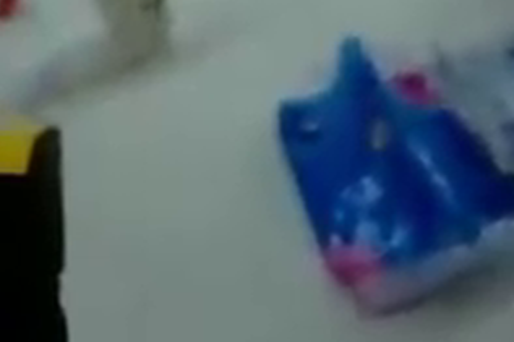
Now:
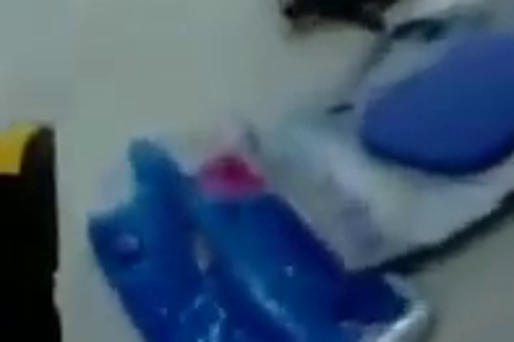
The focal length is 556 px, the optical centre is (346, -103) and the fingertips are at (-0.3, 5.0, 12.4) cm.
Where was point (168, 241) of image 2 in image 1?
[348, 126]
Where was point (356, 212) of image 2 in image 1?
out of view
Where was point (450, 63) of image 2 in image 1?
out of view
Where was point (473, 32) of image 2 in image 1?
out of view
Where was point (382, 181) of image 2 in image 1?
out of view
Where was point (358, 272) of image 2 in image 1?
[508, 176]
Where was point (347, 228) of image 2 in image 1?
[506, 139]
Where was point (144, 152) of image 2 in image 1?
[352, 49]
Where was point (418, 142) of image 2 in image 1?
out of view
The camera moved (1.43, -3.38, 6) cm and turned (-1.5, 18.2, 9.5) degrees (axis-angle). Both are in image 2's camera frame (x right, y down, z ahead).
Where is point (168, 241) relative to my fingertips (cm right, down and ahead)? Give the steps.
Match in image 1: (348, 126)
Lens distortion: too large to triangulate
Estimated depth ≈ 19.9 cm
Right of the camera ≈ -7.7 cm
Down from the camera ≈ 14.9 cm
From the fingertips = (right, down, depth) - fingertips = (-7.7, 14.9, 19.9) - (-0.3, 5.0, 12.4) = (-7.4, 9.9, 7.5) cm
Would the fingertips close on that exact spot? no
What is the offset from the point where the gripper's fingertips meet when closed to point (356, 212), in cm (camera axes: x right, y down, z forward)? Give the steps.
Match in image 1: out of view, so can't triangulate
Estimated depth ≈ 20.7 cm
Right of the camera ≈ 0.4 cm
Down from the camera ≈ 13.2 cm
From the fingertips = (right, down, depth) - fingertips = (0.4, 13.2, 20.7) - (-0.3, 5.0, 12.4) = (0.7, 8.2, 8.3) cm
Would the fingertips close on that exact spot? no
